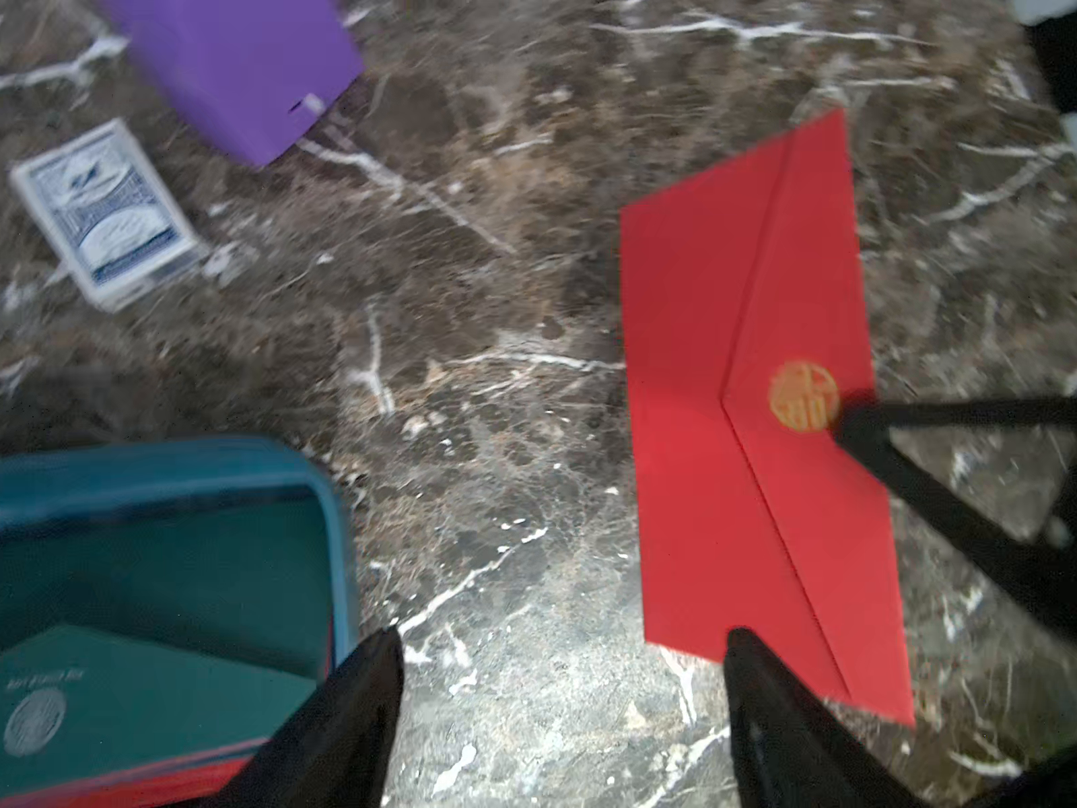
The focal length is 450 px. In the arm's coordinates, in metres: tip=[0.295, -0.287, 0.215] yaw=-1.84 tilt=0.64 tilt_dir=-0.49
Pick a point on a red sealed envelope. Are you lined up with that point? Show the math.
Red sealed envelope: pixel (707, 419)
Spot straight below the gripper: (502, 527)
Gap right in the image: about 0.089 m
Gap up in the image: about 0.056 m
Image right, in the arm's axes = (cos(yaw), sin(yaw)) = (cos(-1.84), sin(-1.84)) = (-0.266, -0.964)
Image up, in the arm's axes = (-sin(yaw), cos(yaw)) = (0.964, -0.266)
Move = gap right * image right + gap up * image up = 0.089 * (-0.266, -0.964) + 0.056 * (0.964, -0.266) = (0.030, -0.101) m
New position = tip + move = (0.295, -0.287) + (0.030, -0.101) = (0.325, -0.388) m
Length of the move = sqrt(0.030^2 + (-0.101)^2) = 0.105 m
Lined up (within 0.02 m)? 0.105 >= 0.02, so no
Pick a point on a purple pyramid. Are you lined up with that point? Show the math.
Purple pyramid: pixel (239, 61)
Spot straight below the gripper: (502, 527)
Gap right in the image: about -0.151 m
Gap up in the image: about 0.245 m
Image right, in the arm's axes = (cos(yaw), sin(yaw)) = (cos(-1.84), sin(-1.84)) = (-0.266, -0.964)
Image up, in the arm's axes = (-sin(yaw), cos(yaw)) = (0.964, -0.266)
Move = gap right * image right + gap up * image up = -0.151 * (-0.266, -0.964) + 0.245 * (0.964, -0.266) = (0.276, 0.080) m
New position = tip + move = (0.295, -0.287) + (0.276, 0.080) = (0.571, -0.207) m
Length of the move = sqrt(0.276^2 + 0.080^2) = 0.287 m
Lined up (within 0.02 m)? 0.287 >= 0.02, so no
